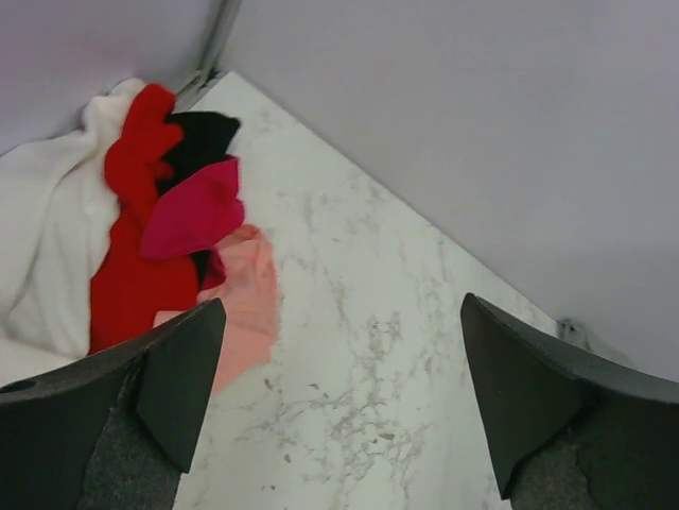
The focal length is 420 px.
<question>left or right of the jaws: the white cloth near (57, 202)
A. left
B. right</question>
<answer>A</answer>
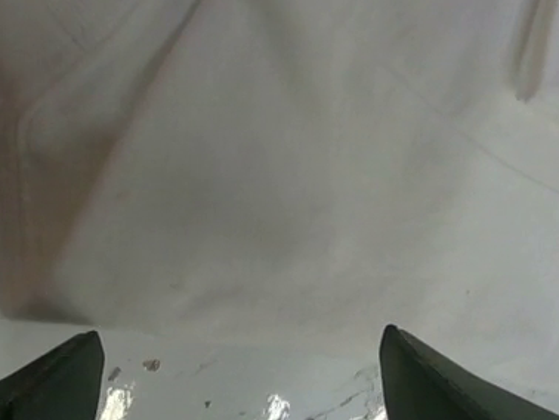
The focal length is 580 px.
<question>left or right of the jaws: the white cloth near (330, 169)
A. right
B. left</question>
<answer>A</answer>
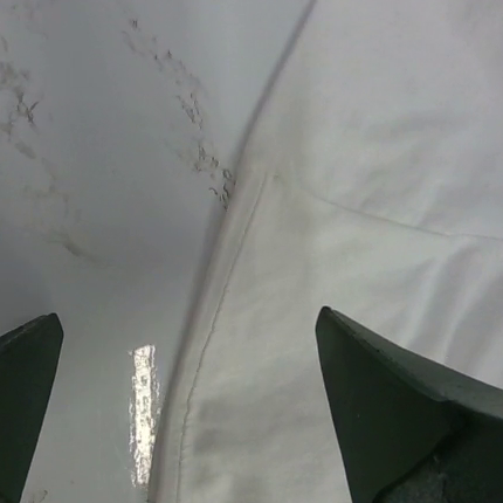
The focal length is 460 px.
<question>left or right of the jaws: the white cloth near (394, 205)
A. left
B. right</question>
<answer>B</answer>
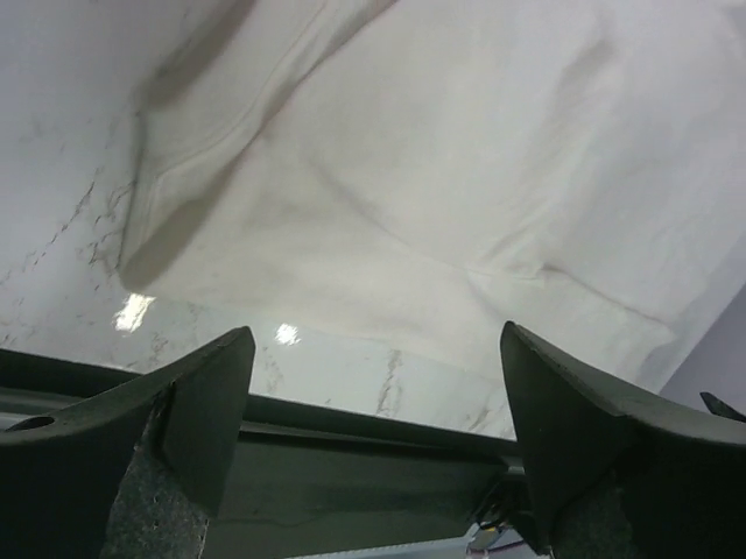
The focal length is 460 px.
<question>left or right of the jaws: the white cloth near (415, 175)
A. right
B. left</question>
<answer>A</answer>
